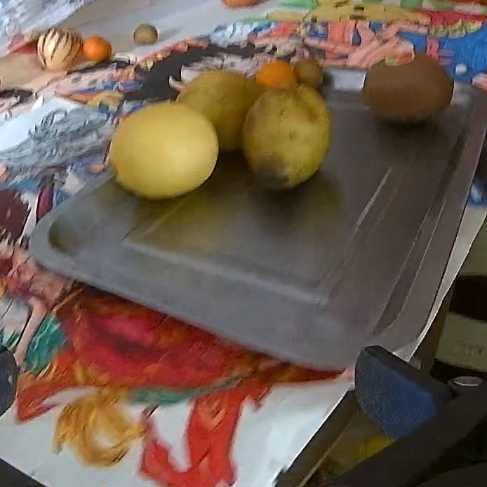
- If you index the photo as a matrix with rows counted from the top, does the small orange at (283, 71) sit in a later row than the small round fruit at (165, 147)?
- No.
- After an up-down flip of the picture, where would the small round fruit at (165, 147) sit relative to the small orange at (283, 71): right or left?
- Left.
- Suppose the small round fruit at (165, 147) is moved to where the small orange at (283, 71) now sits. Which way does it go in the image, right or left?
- Right.
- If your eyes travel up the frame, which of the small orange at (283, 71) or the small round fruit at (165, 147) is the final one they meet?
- The small orange.
